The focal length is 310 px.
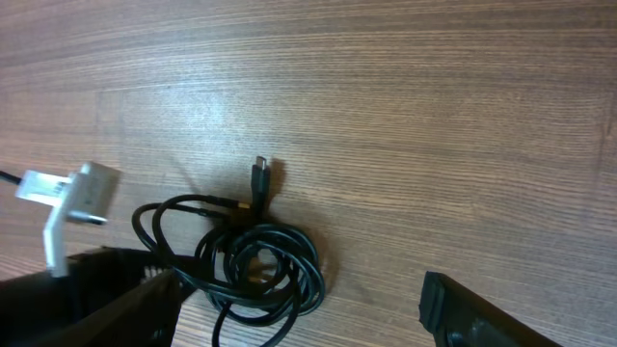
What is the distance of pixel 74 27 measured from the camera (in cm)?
37.6

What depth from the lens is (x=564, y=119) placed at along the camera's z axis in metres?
0.225

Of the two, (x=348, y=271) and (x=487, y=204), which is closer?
(x=487, y=204)

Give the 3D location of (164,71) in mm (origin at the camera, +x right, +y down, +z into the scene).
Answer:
(-152, -108, 335)

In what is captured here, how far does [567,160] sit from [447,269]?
118 millimetres

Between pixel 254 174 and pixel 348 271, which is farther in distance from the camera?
pixel 254 174

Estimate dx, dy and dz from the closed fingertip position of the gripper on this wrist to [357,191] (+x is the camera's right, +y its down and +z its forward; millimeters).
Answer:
(45, -19, 177)

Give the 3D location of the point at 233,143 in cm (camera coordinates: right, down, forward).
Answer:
(-7.1, -2.9, 30.9)

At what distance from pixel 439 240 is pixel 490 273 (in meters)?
0.044

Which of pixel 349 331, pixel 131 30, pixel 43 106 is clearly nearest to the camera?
pixel 349 331

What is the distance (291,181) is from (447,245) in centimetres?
14.3

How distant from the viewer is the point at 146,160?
1.129ft

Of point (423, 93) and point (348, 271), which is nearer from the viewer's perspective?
point (423, 93)

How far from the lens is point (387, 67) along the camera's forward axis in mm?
263

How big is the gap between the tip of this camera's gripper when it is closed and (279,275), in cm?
19.7

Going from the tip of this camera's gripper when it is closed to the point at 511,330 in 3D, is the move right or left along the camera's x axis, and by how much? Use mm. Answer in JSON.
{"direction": "right", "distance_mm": 41}

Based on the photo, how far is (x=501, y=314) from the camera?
67mm

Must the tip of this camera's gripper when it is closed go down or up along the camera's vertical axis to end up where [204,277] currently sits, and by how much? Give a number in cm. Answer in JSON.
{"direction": "down", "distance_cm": 5.1}

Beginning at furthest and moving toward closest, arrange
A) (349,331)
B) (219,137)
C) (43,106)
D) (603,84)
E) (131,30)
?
(43,106) > (131,30) > (219,137) > (349,331) > (603,84)

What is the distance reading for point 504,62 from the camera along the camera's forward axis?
0.236m

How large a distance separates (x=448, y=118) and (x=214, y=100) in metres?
0.219

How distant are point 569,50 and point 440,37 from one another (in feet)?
0.291

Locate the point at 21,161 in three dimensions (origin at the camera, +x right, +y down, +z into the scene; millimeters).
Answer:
(-374, -15, 408)

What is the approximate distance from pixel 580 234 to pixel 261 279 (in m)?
0.259

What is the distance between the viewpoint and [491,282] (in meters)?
0.241

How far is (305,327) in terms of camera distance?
28.9 centimetres

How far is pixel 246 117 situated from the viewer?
12.00 inches
